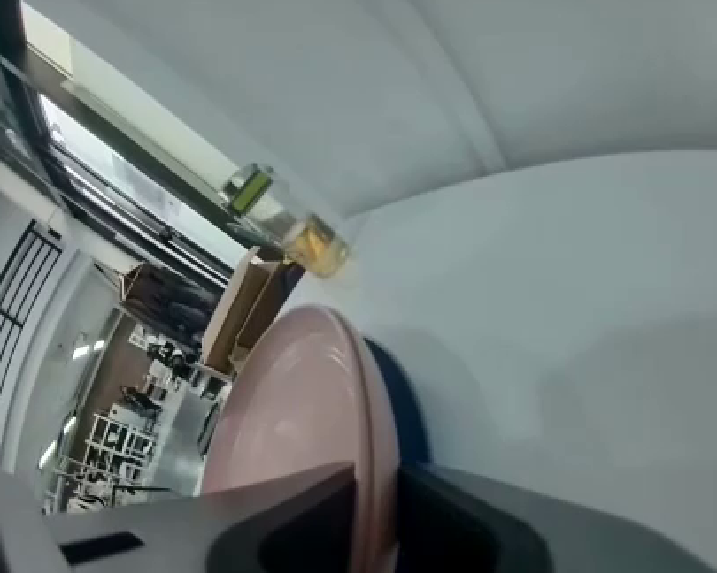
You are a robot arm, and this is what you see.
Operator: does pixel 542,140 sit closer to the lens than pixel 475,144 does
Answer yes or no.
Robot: yes
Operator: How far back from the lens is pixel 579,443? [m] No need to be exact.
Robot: 0.09 metres
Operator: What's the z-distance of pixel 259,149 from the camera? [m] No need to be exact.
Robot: 0.42 metres
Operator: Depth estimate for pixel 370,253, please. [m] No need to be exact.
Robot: 0.35 metres
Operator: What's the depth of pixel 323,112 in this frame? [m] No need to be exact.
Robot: 0.34 metres
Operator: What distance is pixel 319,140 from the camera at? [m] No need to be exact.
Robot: 0.38 metres
